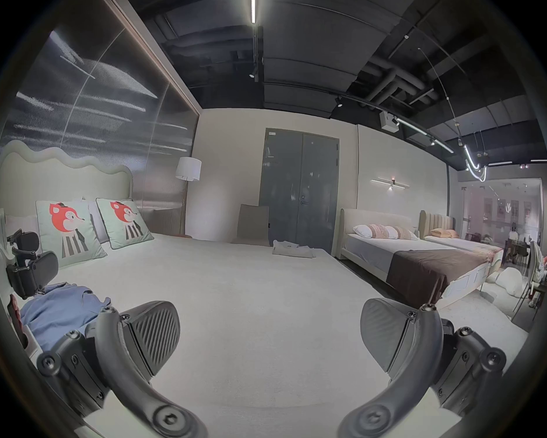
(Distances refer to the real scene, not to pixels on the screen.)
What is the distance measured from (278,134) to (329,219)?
1845mm

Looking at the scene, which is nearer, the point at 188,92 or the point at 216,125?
the point at 188,92

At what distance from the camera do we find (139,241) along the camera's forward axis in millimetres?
949

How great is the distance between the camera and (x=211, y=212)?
282.5cm

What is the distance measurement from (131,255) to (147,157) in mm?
1514

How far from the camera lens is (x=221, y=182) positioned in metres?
2.820

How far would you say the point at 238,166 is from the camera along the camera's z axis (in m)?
2.833

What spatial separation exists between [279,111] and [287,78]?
36.39 inches

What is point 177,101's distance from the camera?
1896 mm

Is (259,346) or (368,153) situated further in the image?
(368,153)

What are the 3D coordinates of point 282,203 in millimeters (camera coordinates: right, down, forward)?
(168, -274, 2927)

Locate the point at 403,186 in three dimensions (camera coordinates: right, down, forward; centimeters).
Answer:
(297.0, -76.1, 298.6)

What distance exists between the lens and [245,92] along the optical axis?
273.7 centimetres

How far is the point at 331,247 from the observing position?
303.6 centimetres

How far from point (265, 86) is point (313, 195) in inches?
82.56

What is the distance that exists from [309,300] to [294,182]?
2.570 m

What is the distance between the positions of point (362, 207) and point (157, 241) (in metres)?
3.292

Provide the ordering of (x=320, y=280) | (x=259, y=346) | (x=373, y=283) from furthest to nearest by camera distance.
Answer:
(x=373, y=283) → (x=320, y=280) → (x=259, y=346)

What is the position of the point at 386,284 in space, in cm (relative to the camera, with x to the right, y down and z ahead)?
(138.5, 80.6, 163.0)

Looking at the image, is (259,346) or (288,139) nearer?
(259,346)

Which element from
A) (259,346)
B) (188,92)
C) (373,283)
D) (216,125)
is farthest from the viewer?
(216,125)

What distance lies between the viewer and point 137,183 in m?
1.474

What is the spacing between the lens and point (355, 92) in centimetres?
268.2
